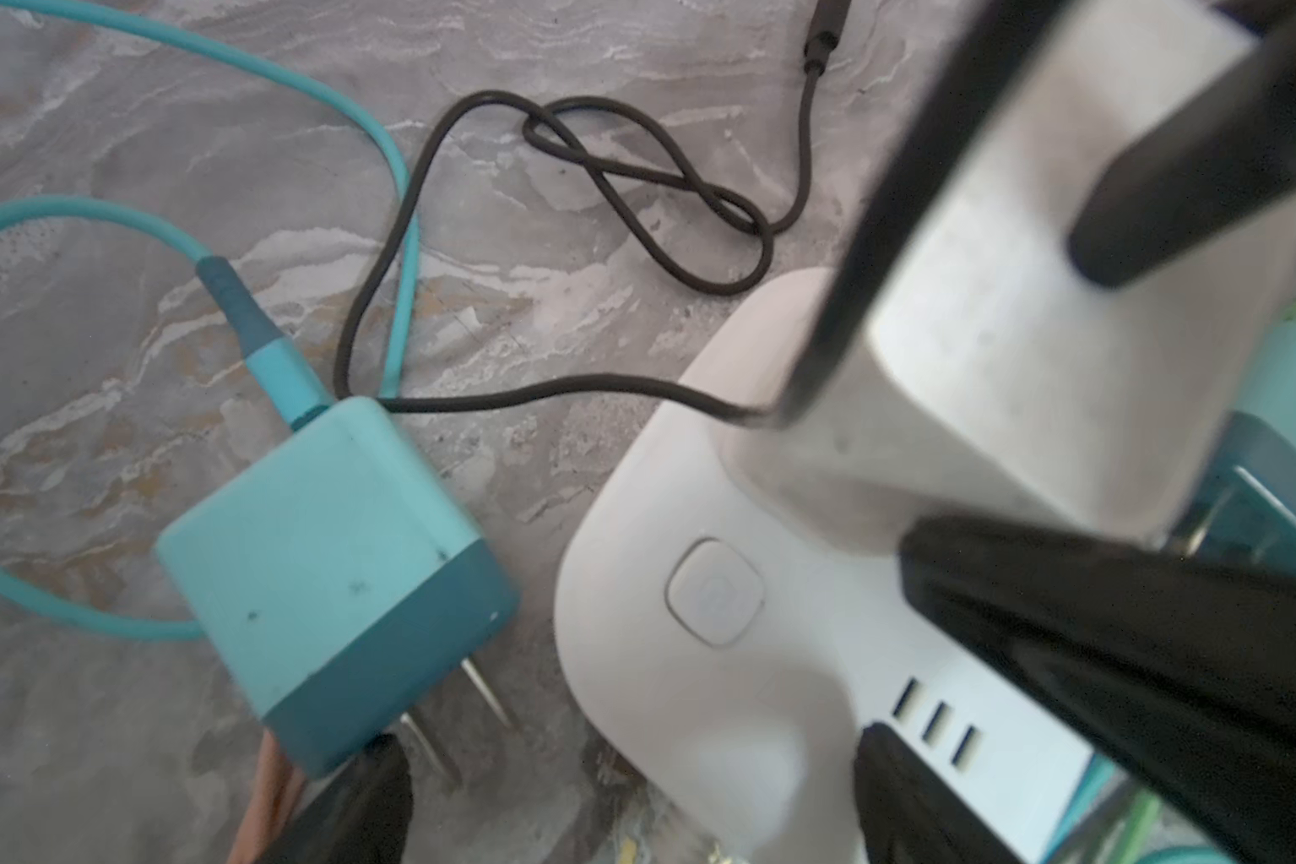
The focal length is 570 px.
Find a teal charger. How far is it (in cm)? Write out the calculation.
Pixel: (344, 584)
Edge pixels: (250, 466), (421, 692)
Size in the image = sqrt((421 - 250)^2 + (692 - 466)^2) = 283 px
True size: about 4.4 cm
Depth = focal length * true size / size in the image = 570 * 4.4 / 283 = 8.9 cm
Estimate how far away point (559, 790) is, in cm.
12.0
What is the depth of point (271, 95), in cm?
14.0
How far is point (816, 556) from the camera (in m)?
0.103
